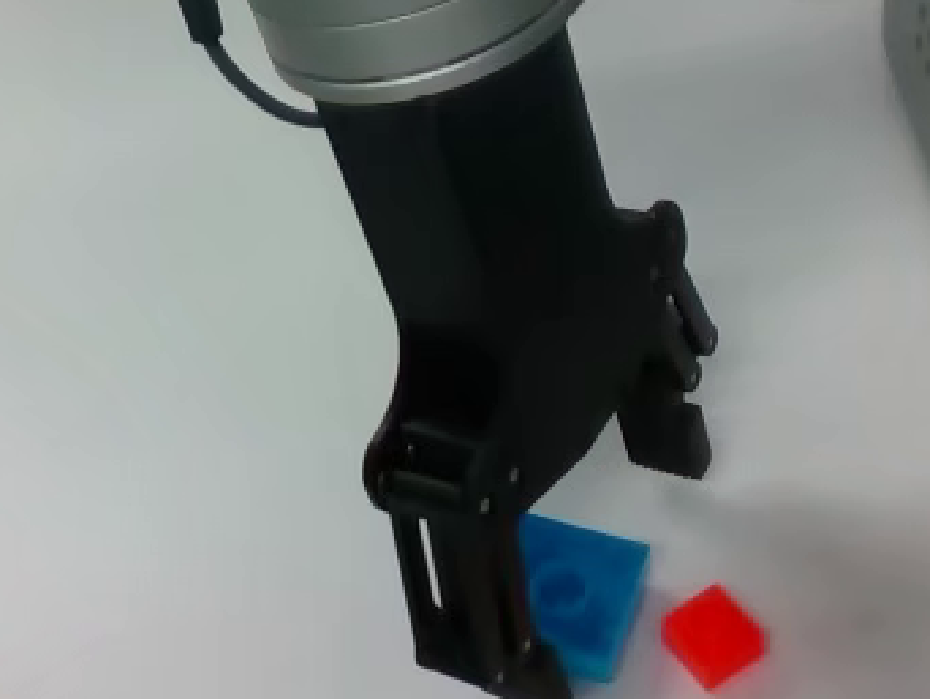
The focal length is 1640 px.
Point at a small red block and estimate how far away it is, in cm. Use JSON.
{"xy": [711, 637], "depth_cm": 35.3}
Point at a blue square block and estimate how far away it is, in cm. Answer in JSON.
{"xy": [586, 572], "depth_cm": 36.8}
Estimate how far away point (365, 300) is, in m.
0.450
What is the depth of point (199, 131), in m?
0.513
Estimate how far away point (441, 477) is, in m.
0.297
